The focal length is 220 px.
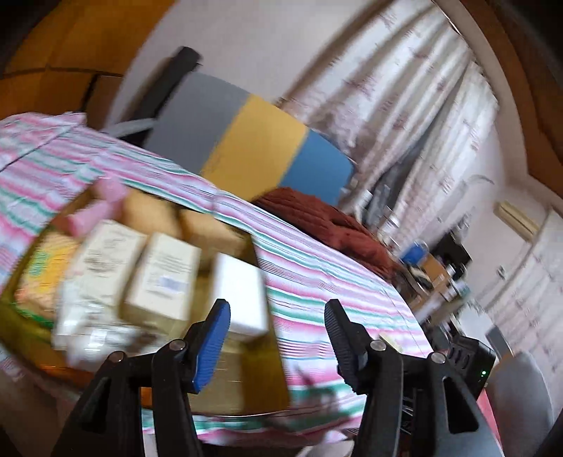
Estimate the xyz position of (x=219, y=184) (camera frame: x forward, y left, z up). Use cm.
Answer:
(105.5, 29.7, 31.2)

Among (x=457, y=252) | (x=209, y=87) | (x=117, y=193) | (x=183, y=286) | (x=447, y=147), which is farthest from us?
(x=457, y=252)

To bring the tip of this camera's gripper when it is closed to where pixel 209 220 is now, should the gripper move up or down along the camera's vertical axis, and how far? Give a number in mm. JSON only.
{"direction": "up", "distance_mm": 69}

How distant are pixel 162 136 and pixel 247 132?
0.439 m

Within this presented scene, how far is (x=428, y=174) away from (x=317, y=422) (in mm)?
1763

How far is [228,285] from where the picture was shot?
0.767ft

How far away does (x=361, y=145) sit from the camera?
3.948 ft

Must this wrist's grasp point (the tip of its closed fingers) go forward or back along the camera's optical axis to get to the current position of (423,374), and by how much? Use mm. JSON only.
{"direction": "back", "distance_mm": 74}

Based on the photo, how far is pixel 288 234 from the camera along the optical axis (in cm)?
60.3

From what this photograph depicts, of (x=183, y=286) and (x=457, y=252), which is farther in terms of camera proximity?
(x=457, y=252)

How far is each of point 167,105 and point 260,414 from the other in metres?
1.226

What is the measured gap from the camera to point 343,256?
75.8cm

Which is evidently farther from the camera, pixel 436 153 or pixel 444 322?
pixel 444 322

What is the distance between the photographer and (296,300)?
1.250 feet

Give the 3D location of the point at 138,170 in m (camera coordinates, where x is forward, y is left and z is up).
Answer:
(0.393, 0.312, 0.168)

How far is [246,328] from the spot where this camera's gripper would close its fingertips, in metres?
0.098

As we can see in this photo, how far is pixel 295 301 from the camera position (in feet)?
1.236

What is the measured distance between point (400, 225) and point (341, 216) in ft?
3.386

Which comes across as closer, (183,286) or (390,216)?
(183,286)

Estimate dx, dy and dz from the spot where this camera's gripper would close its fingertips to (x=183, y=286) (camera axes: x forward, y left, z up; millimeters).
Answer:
(55, 86, -4)

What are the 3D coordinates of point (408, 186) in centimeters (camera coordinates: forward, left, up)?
(139.5, -101.3, 45.3)

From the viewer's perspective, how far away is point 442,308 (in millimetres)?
2176

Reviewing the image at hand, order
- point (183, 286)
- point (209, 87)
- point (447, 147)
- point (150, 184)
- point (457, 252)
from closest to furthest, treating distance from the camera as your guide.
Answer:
point (183, 286)
point (150, 184)
point (209, 87)
point (447, 147)
point (457, 252)

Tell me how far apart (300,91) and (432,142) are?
107.7 centimetres

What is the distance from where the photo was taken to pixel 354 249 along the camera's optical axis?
2.584ft

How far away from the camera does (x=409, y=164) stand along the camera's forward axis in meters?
1.380

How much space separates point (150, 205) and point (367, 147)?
1324 mm
